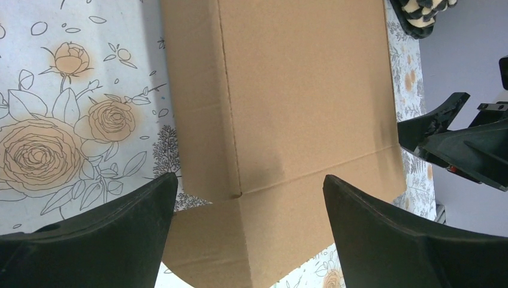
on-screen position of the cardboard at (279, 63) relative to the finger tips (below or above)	Above.
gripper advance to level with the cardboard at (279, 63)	7.3 cm.
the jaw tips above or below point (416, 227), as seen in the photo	Above.
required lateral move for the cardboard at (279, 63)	Right.
